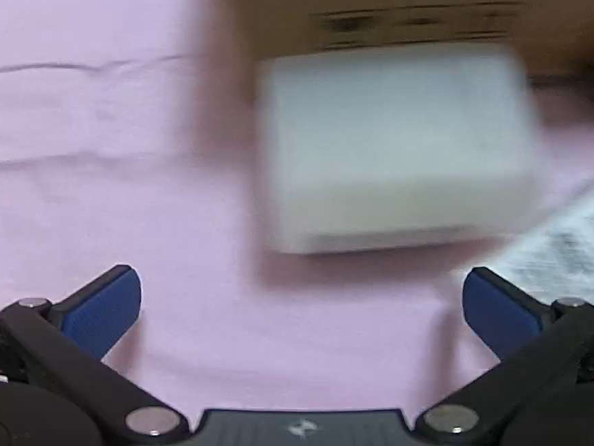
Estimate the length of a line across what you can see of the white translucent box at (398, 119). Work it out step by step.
Physical span ≈ 6.4 cm
Edges: (393, 49), (408, 247)
Span in the image = sqrt((408 - 393)^2 + (247 - 49)^2) = 199 px
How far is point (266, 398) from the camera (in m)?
0.148
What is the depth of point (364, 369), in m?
0.152
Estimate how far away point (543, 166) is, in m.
0.182
